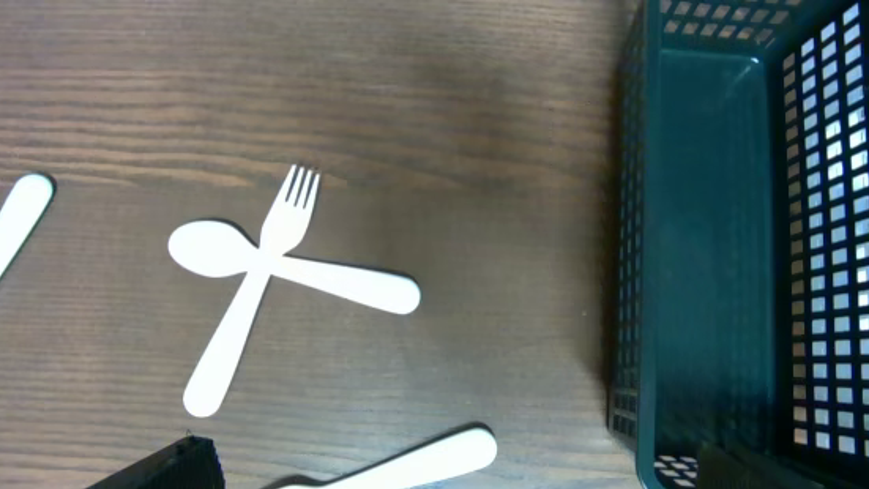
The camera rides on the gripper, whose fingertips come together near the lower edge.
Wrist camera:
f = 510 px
Question: What distance along the pointing axis separates the jaws from the forks near 229,347 (centimeters)? Roughly is fine. Return JSON.
Answer: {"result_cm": 19}

Question: Could you tell me how far to the left or right the forks near 229,347 is from the fingers (centimeters)? Roughly is fine. Return JSON. Count right as positive.
Answer: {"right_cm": -13}

